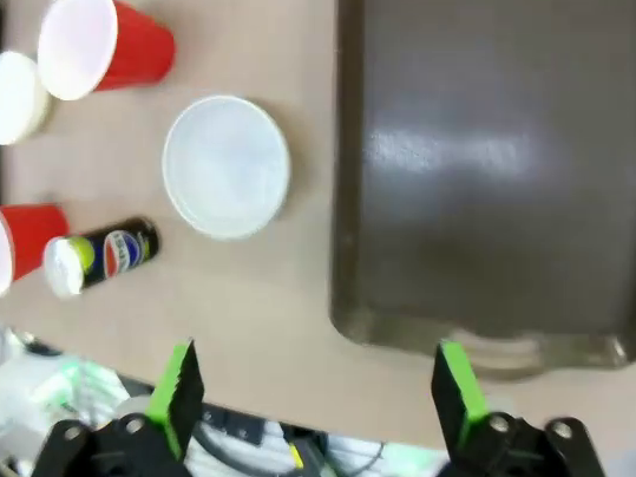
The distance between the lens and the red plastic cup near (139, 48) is 0.310 m.
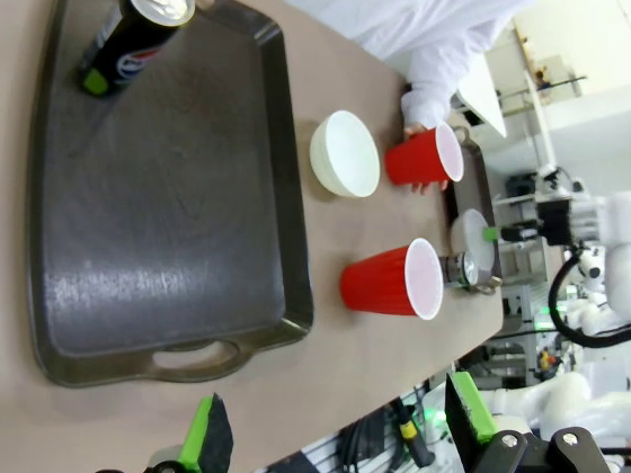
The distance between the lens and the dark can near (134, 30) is 0.228 m.
